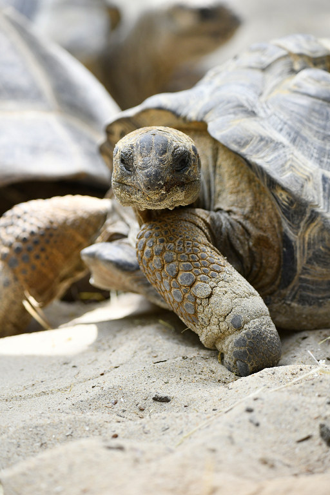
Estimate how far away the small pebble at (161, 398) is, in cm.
330.6
